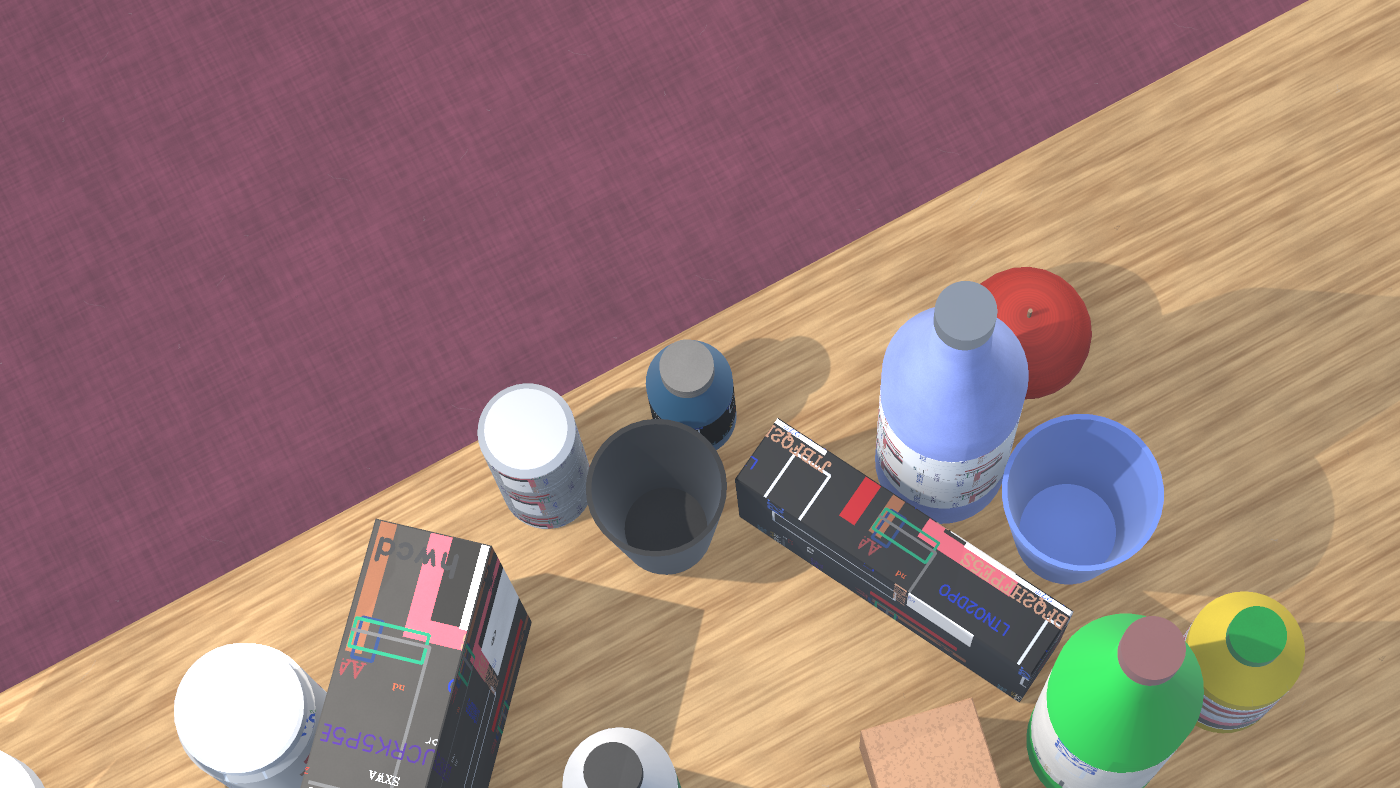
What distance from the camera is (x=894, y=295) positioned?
1699 millimetres

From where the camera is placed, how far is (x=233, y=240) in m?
2.457

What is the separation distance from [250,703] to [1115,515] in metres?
0.503

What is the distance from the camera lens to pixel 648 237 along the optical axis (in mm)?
2443

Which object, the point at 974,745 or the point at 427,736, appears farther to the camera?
the point at 974,745

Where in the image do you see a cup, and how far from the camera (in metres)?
[1081,497], 1.659 metres

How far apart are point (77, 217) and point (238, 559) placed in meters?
0.336

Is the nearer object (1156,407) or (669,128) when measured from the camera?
(1156,407)

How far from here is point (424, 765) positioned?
142.5cm

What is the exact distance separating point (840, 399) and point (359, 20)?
96.1 cm

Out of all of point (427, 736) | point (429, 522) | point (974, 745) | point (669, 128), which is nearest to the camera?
point (427, 736)

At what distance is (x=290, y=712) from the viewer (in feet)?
4.934

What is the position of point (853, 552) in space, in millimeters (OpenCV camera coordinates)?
(83, 86, 1563)

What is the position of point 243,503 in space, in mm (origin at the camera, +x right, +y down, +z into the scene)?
(-380, 91, 2396)

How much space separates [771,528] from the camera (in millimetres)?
1637

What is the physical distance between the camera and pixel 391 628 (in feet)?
4.736

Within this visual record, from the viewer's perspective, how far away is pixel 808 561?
1656 millimetres

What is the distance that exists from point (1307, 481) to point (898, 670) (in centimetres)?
26.1
